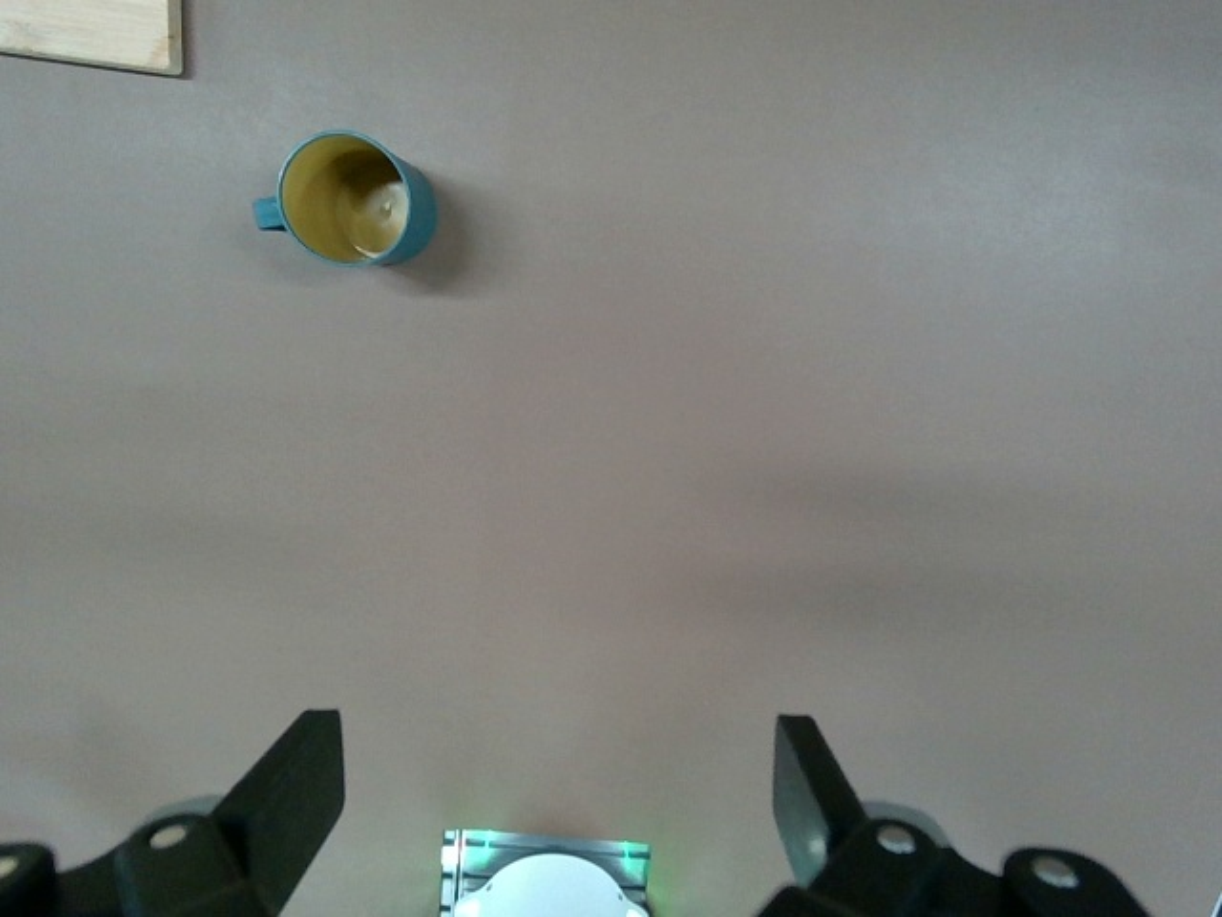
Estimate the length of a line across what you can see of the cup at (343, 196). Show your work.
Physical size ≈ 10.5 cm
Opposite edges: (283, 168), (429, 237)
Apparent size = √((429 - 283)² + (237 - 168)²) = 161 px
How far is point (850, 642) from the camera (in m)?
0.645
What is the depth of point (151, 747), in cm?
66.2
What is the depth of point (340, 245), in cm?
52.8
